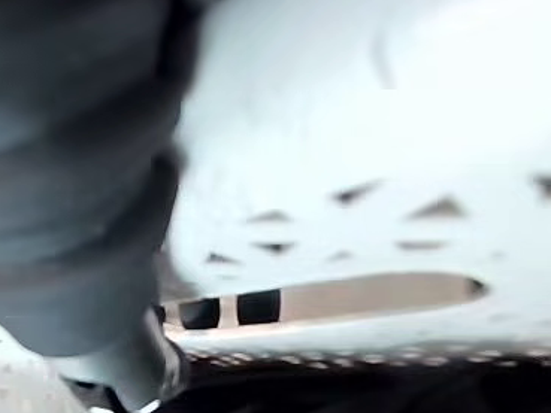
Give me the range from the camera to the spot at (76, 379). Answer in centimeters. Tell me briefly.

In camera coordinates, the spot at (76, 379) has a depth of 9.5 centimeters.

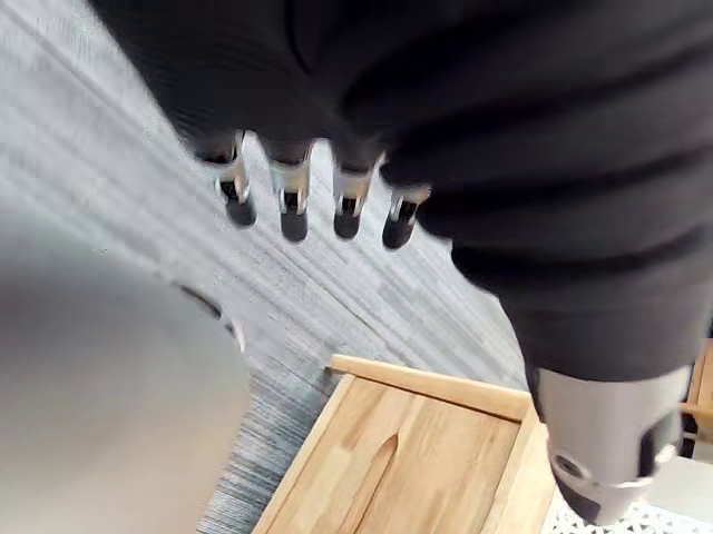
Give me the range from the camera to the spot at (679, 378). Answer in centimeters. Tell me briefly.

In camera coordinates, the spot at (679, 378) has a depth of 9.0 centimeters.

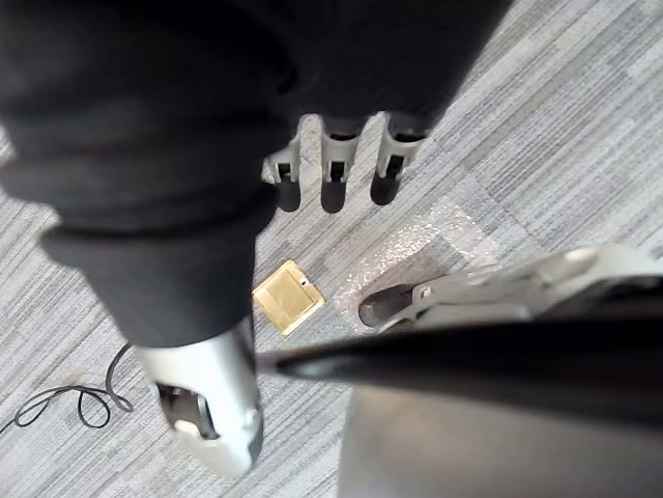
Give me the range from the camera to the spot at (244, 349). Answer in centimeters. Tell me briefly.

In camera coordinates, the spot at (244, 349) has a depth of 6.7 centimeters.

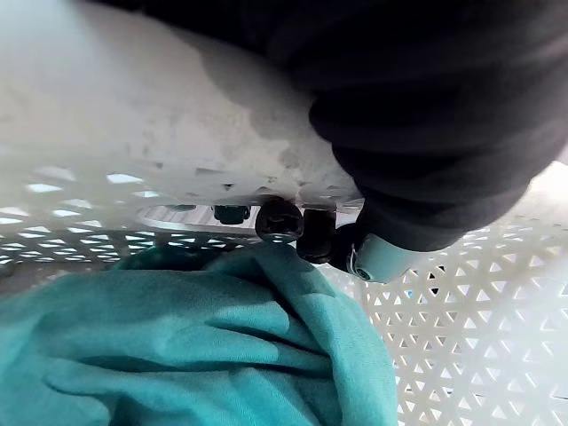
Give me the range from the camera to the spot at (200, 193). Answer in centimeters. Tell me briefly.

In camera coordinates, the spot at (200, 193) has a depth of 8.8 centimeters.

